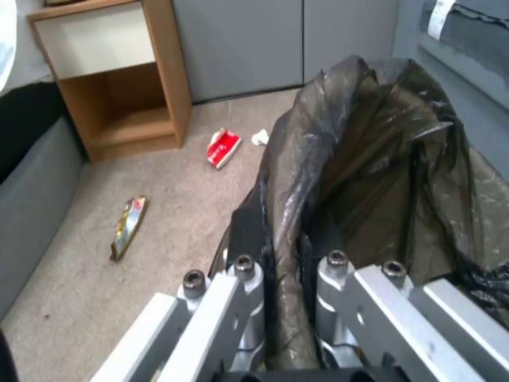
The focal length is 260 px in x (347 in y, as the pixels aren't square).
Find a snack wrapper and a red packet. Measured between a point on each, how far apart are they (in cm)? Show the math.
Snack wrapper: at (128, 227), depth ≈ 81.0 cm
Red packet: at (223, 147), depth ≈ 100.9 cm
Gap in the image plane ≈ 34.9 cm
Depth gap = 100.9 − 81.0 = 19.9 cm
Distance = √(gap in the image plane² + depth gap²) = √(34.9² + 19.9²) = 40.2 cm
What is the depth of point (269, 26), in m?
1.179
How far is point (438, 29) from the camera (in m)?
0.830
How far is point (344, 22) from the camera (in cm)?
117.2
